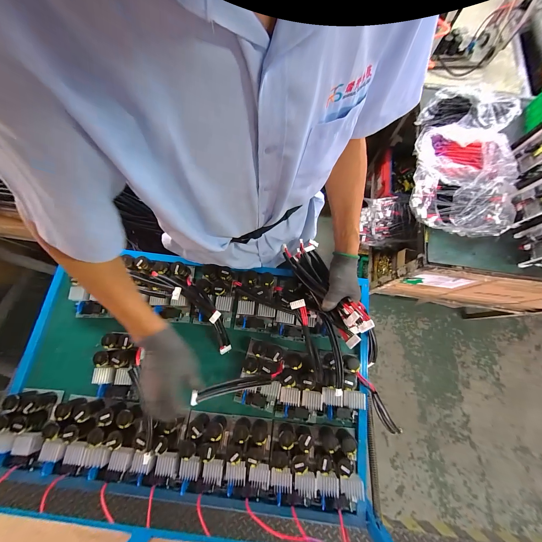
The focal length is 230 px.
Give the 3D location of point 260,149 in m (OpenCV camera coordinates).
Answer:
(-0.011, -0.132, 0.251)

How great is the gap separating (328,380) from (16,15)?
0.63 m

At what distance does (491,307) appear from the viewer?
1150 millimetres

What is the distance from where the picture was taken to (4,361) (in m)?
1.32

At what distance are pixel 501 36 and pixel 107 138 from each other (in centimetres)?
141.0

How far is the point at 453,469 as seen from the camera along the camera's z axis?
1.21m

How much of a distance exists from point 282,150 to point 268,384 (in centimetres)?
46.4

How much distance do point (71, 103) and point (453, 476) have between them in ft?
6.26

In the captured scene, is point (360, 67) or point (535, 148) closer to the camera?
point (360, 67)

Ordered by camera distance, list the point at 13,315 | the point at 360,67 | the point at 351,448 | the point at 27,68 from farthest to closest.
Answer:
the point at 13,315 > the point at 351,448 > the point at 360,67 > the point at 27,68

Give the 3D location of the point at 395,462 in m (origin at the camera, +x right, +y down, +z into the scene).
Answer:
(0.666, 1.023, 1.236)

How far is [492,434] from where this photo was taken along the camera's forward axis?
4.085 feet

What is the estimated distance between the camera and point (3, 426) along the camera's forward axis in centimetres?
49.9

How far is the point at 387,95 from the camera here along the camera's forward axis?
1.054 ft

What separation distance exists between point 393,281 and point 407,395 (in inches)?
31.91

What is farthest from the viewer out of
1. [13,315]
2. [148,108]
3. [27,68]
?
[13,315]

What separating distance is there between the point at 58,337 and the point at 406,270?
1077mm

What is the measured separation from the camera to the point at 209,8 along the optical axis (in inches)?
5.25

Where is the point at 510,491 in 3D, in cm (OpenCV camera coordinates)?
(119.0, 109.5, 114.6)

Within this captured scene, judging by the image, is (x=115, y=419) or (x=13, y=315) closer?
(x=115, y=419)

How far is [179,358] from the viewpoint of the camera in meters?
0.41

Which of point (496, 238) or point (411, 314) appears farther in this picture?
point (411, 314)

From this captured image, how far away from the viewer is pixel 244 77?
0.590ft
